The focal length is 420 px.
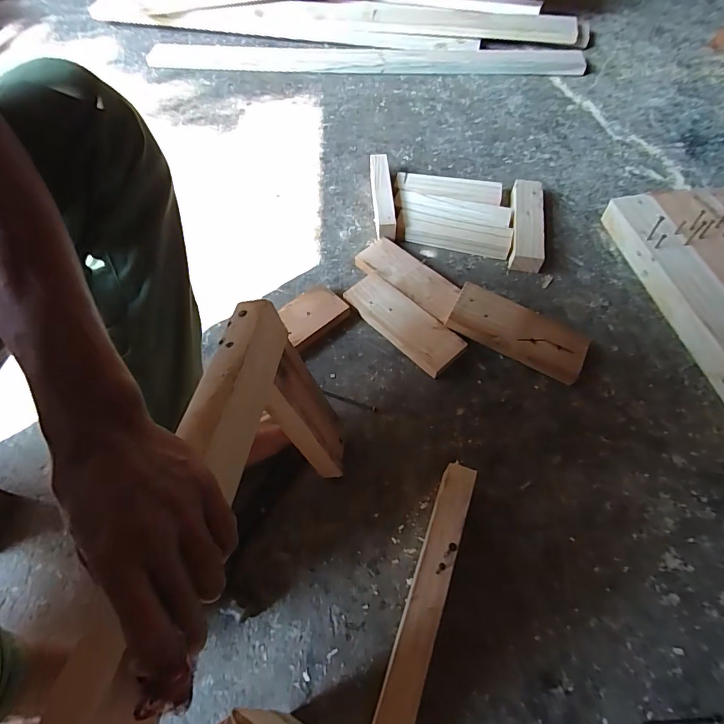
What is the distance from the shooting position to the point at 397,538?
51.3 cm

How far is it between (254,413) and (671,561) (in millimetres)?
518

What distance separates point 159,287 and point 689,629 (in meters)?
0.667

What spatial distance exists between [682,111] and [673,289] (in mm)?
660

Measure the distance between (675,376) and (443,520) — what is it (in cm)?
43.4

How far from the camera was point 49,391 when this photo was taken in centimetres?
25.2

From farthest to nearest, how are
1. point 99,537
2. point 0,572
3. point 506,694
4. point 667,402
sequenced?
point 667,402
point 0,572
point 506,694
point 99,537

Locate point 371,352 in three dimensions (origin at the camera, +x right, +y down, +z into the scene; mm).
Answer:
(14, -15, 651)

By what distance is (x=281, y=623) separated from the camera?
18.50 inches

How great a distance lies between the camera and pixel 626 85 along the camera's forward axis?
1084 mm

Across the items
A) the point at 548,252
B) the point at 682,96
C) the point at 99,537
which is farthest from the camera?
the point at 682,96

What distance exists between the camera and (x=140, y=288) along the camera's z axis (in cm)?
38.8

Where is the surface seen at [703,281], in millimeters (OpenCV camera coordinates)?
(524, -124, 649)

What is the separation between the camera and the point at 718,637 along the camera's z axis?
0.462 metres

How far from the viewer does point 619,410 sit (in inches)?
23.64

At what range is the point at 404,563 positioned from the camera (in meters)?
0.501

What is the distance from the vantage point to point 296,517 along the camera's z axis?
20.56 inches

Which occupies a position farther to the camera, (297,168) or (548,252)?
(297,168)

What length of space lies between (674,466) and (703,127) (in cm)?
88.2

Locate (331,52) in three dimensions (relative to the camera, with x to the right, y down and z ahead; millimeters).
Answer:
(-81, -833, 1136)

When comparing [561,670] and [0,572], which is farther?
[0,572]

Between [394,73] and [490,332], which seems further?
[394,73]

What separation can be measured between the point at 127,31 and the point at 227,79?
0.438 m
